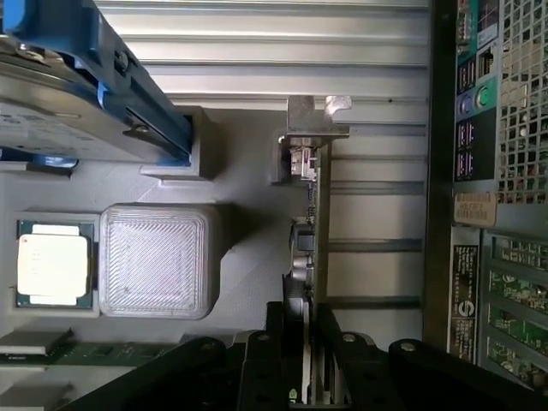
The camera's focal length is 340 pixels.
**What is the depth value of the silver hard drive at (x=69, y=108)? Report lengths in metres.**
The camera is separated from the silver hard drive at (x=69, y=108) by 0.103 metres.

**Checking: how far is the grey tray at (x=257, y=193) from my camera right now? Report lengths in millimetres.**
The camera is separated from the grey tray at (x=257, y=193) by 219 millimetres.

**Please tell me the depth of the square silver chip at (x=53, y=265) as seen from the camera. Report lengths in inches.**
In camera coordinates, the square silver chip at (x=53, y=265) has a depth of 8.0 inches.

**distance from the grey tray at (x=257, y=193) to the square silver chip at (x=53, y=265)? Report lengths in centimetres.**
Straight-line distance, the grey tray at (x=257, y=193) to the square silver chip at (x=53, y=265): 13.2 centimetres.

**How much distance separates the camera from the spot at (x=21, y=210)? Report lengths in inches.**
Looking through the camera, the spot at (x=21, y=210) is about 8.6 inches away.

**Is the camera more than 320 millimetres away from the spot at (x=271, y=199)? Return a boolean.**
false

